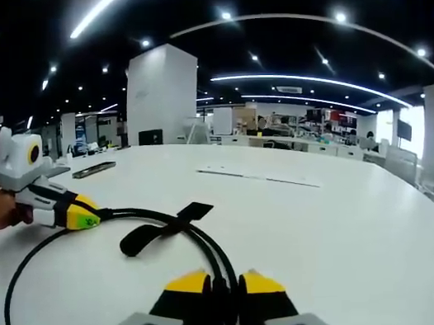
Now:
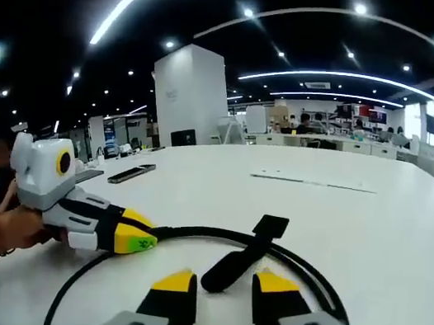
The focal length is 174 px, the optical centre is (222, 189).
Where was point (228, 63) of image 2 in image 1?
[201, 65]
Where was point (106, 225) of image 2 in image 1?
[62, 206]
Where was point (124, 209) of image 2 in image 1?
[77, 195]
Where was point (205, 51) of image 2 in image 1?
[180, 51]
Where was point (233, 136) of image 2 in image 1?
[199, 137]
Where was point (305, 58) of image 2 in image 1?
[279, 63]
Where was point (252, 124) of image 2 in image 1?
[218, 125]
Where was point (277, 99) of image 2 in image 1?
[248, 102]
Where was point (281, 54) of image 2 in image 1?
[255, 58]
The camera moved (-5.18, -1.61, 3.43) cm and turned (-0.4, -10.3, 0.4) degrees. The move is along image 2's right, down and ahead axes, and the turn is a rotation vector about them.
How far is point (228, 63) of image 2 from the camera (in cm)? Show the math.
Same point in image 1: (201, 65)
Lens distortion: too large to triangulate
Depth ≈ 345.4 cm
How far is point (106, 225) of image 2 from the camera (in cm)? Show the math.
Same point in image 1: (62, 206)
Lens distortion: too large to triangulate
Depth ≈ 14.2 cm
